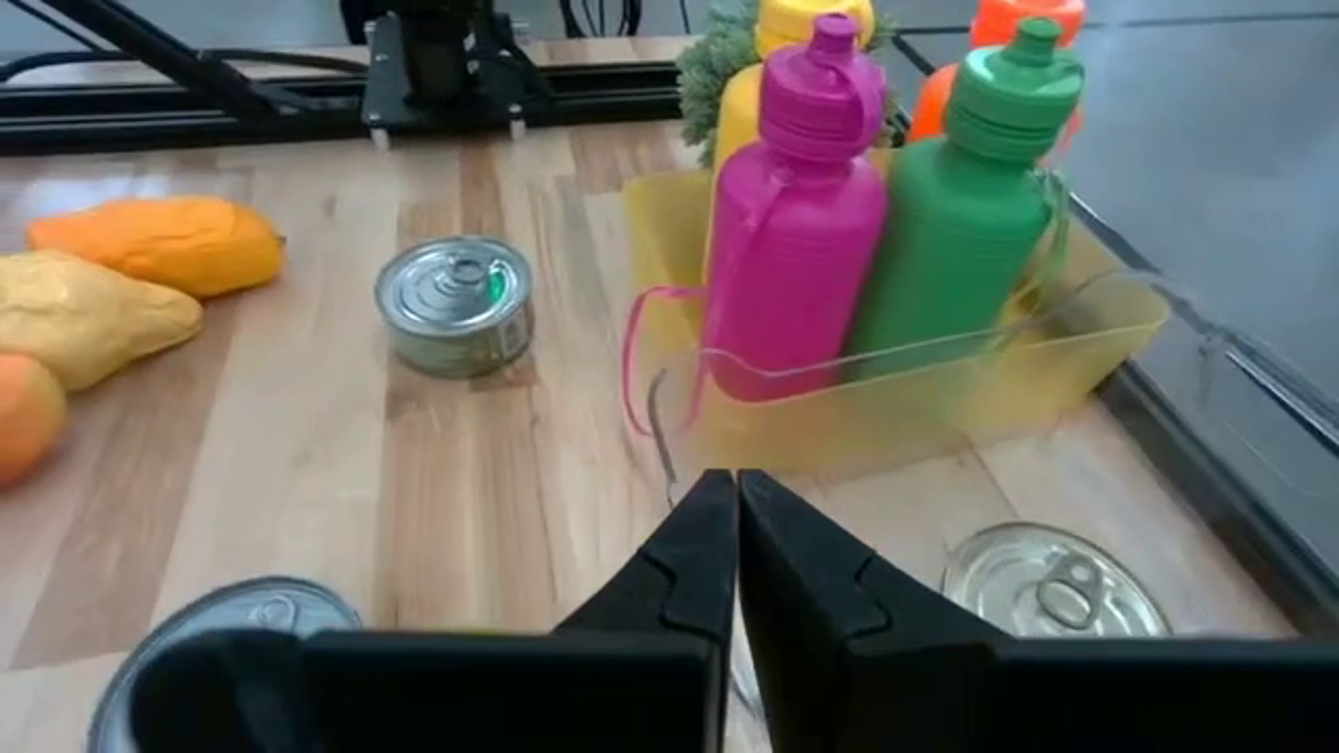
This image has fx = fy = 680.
Query: which is nearer, the gold-lidded can at (452, 285) or the magenta bottle
Result: That's the magenta bottle.
Query: Does the gold-lidded can at (452, 285) measure less than 5 centimetres from side to side? Reply YES or NO.
Result: NO
Query: distance from camera to the loop-handled cap at (821, 118)?
Result: Roughly 24.5 centimetres.
